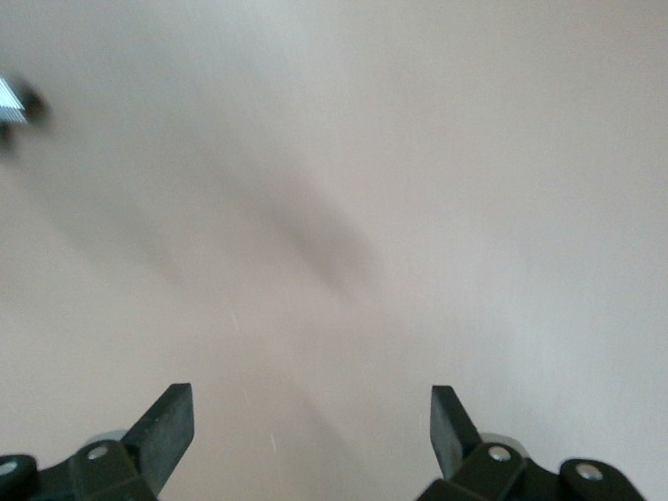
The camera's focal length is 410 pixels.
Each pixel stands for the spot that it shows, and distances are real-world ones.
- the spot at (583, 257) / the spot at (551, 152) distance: 6 cm
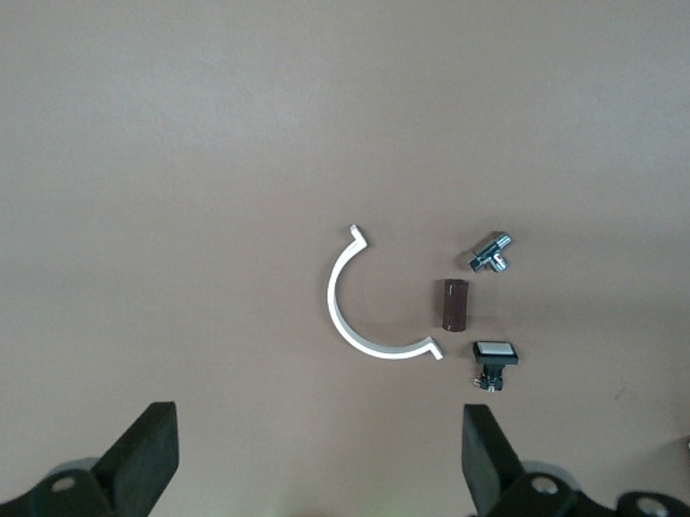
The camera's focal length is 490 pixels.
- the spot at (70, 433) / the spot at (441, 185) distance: 62 cm
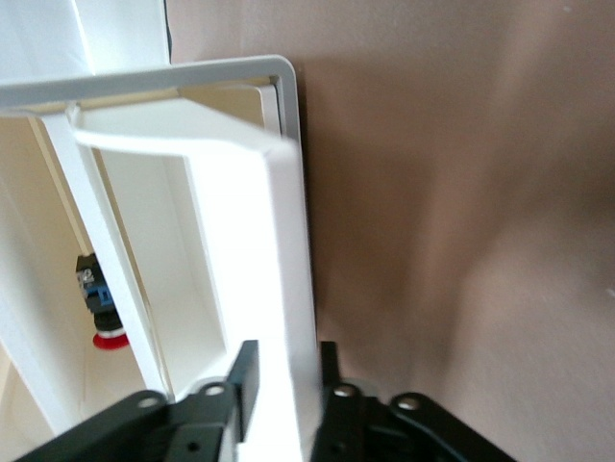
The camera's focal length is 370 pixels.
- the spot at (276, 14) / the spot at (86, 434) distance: 29 cm
